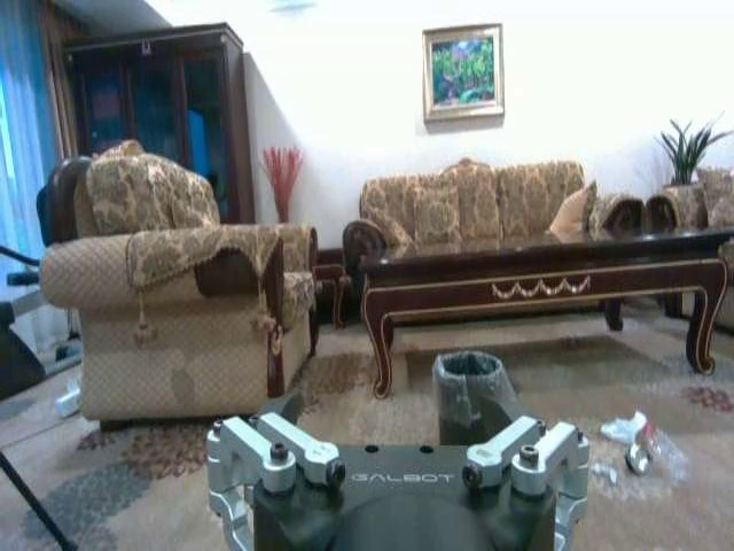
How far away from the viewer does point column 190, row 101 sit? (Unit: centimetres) 342.9
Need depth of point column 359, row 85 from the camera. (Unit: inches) 145.3
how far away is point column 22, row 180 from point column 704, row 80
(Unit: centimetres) 614.3
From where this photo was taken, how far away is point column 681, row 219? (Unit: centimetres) 239.5
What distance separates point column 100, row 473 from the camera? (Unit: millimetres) 1392
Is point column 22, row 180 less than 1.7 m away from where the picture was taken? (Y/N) N.
